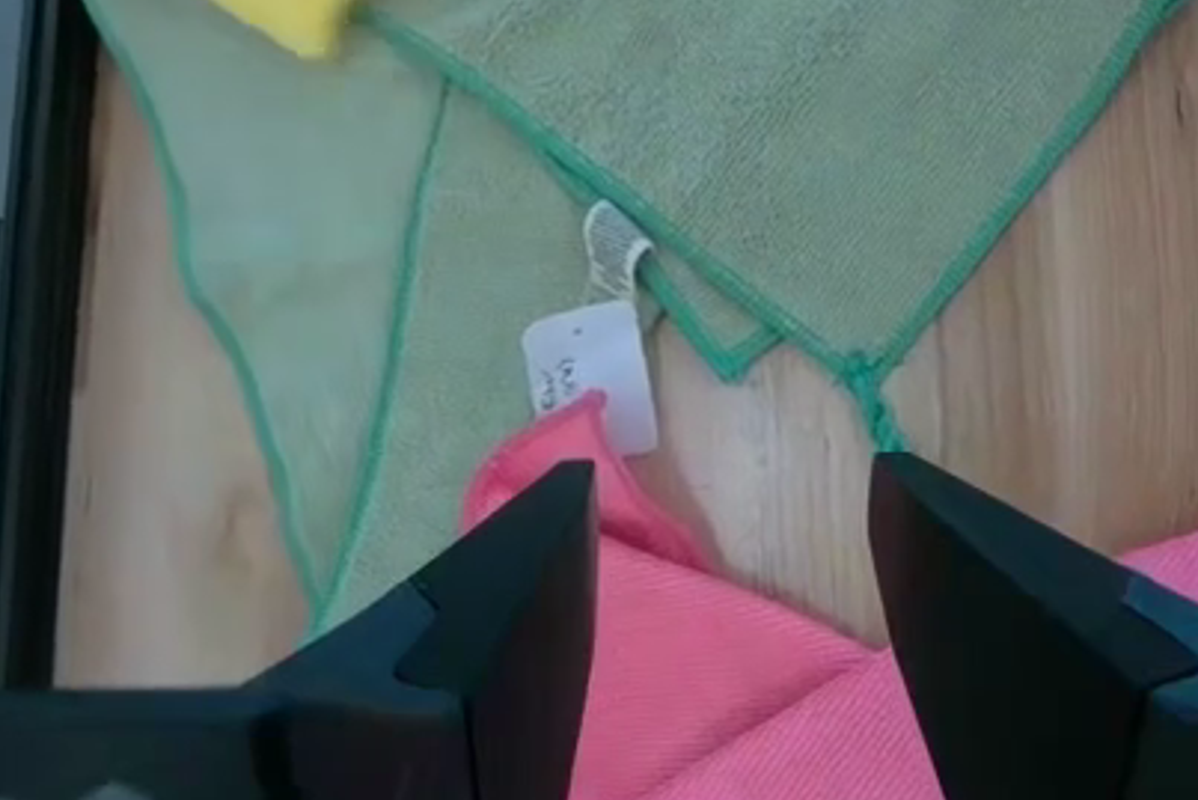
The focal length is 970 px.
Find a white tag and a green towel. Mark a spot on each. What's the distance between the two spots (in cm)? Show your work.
White tag: pixel (581, 340), depth ≈ 29.2 cm
Green towel: pixel (771, 19), depth ≈ 29.3 cm
Offset across the image ≈ 11.4 cm
Depth offset = 29.3 - 29.2 = 0.1 cm
Total distance = sqrt(offset across the image^2 + depth offset^2) = sqrt(11.4^2 + 0.1^2) = 11.4 cm
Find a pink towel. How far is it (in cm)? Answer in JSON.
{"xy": [753, 753], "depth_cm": 27.2}
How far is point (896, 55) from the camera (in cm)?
28.2
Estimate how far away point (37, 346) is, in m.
0.37
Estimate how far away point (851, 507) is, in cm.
27.6
